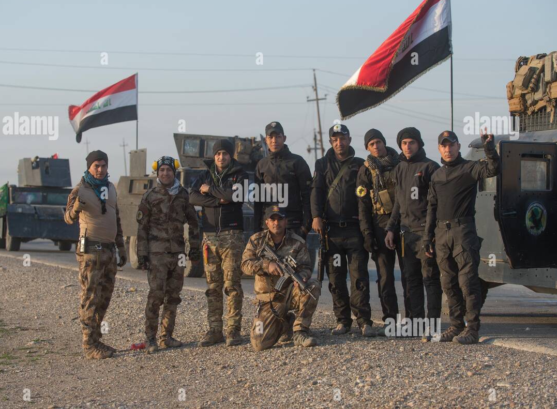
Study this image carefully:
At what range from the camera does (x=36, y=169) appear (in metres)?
24.0

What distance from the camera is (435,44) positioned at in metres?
9.12

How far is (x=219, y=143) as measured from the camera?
25.4ft

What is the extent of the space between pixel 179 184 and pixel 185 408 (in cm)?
284

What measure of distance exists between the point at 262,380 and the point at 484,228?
12.9 ft

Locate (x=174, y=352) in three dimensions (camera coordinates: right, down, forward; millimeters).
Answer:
(-1043, 1477, 7589)

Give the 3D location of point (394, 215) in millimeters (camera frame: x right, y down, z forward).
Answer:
(1146, 113, 7595)

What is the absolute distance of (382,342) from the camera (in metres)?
7.29

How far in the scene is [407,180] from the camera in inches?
299

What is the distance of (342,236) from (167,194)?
6.02 feet

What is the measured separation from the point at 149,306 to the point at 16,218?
53.6 ft

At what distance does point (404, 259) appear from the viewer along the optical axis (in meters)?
7.73

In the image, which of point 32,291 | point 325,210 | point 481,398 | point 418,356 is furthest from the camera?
point 32,291

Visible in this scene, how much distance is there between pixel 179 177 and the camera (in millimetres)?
15741

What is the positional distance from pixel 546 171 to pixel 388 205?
1.95m

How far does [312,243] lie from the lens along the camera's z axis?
15134 mm

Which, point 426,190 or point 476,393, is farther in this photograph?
point 426,190

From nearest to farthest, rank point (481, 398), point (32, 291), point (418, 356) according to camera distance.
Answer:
1. point (481, 398)
2. point (418, 356)
3. point (32, 291)

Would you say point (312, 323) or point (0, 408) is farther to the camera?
point (312, 323)

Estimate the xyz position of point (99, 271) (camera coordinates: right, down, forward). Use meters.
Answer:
(-1.76, 0.66, 7.49)

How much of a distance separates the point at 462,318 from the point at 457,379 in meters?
1.65

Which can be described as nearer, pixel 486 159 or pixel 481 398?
pixel 481 398

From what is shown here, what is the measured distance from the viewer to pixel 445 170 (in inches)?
288
